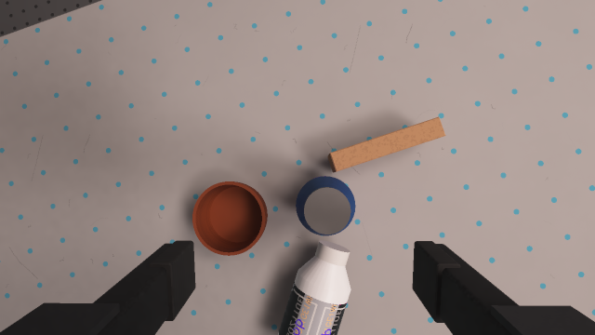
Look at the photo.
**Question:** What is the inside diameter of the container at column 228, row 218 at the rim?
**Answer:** 0.062 meters

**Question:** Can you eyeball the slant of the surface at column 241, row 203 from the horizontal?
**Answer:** 0 deg

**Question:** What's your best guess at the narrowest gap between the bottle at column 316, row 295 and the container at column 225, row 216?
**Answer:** 0.047 meters

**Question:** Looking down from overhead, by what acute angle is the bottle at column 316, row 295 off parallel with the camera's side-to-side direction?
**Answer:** 72 deg

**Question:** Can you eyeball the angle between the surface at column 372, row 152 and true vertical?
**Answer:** 90 deg

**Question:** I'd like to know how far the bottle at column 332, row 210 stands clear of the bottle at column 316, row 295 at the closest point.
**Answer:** 0.016 meters

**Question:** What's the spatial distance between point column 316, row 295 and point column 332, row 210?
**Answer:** 0.108 meters

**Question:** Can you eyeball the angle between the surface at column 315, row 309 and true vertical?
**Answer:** 85 deg

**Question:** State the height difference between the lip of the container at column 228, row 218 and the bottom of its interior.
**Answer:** 0.033 meters

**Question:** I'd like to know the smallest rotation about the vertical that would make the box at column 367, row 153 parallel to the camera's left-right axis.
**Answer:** 18 deg

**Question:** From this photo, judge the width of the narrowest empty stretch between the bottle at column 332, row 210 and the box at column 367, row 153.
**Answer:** 0.006 meters

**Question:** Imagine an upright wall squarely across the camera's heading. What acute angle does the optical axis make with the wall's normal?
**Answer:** 86 deg

